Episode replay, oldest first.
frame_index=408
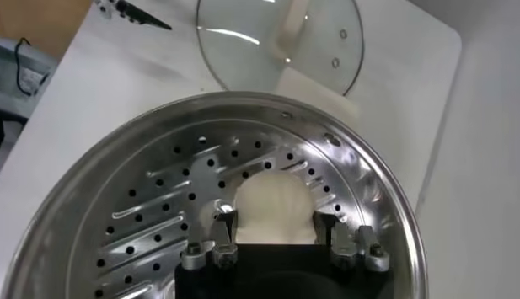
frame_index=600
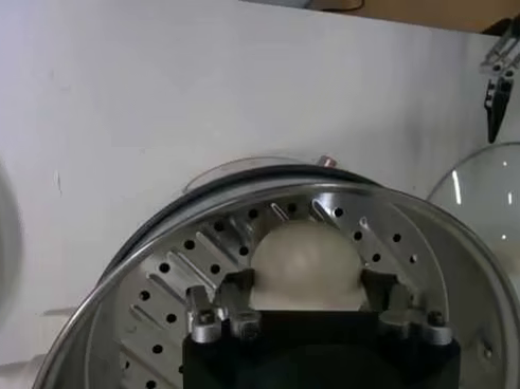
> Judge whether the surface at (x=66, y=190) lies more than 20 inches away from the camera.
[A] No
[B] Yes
A
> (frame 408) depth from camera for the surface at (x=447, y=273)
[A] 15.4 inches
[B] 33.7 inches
A
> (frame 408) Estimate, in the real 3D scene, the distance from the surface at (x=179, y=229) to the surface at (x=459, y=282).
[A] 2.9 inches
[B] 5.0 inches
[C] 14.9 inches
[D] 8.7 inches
C
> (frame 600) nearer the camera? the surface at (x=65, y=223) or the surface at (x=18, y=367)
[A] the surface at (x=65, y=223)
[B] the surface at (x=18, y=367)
B
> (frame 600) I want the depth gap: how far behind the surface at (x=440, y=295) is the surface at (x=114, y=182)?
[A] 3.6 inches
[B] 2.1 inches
A
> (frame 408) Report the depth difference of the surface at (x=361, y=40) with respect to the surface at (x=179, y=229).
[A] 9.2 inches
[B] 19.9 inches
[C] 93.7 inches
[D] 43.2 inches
A
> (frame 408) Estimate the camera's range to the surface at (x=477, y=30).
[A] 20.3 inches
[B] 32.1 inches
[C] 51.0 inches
A
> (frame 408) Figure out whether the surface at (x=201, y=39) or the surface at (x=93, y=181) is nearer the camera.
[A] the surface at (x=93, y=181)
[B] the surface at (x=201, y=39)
A
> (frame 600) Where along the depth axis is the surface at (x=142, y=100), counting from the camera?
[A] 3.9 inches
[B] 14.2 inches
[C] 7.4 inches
B
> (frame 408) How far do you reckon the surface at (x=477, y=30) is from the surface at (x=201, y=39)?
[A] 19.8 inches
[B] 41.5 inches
A
